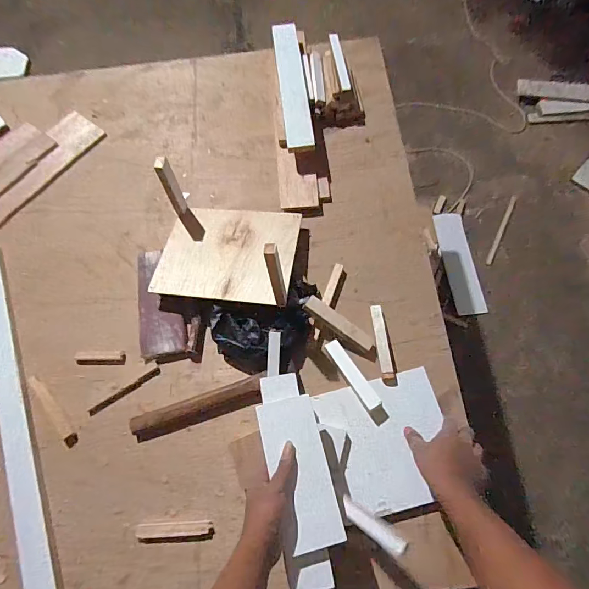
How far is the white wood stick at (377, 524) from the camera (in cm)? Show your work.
Edge pixels: (342, 500), (405, 552)
Physical size ≈ 11.8 cm
Size in the image = √((405 − 342)² + (552 − 500)²) = 82 px
Focal length ≈ 400 px
Distance from the camera = focal length × physical size ÷ size in the image = 400 × 11.8 ÷ 82 = 57.6 cm
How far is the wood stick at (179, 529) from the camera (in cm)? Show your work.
Edge pixels: (135, 531), (213, 527)
Physical size ≈ 13.2 cm
Size in the image = √((213 − 135)² + (531 − 527)²) = 78 px
Distance from the camera = focal length × physical size ÷ size in the image = 400 × 13.2 ÷ 78 = 67.7 cm
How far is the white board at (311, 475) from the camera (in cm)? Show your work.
Edge pixels: (281, 399), (320, 550)
Physical size ≈ 22.3 cm
Size in the image = √((320 − 281)² + (550 − 399)²) = 156 px
Distance from the camera = focal length × physical size ÷ size in the image = 400 × 22.3 ÷ 156 = 57.2 cm
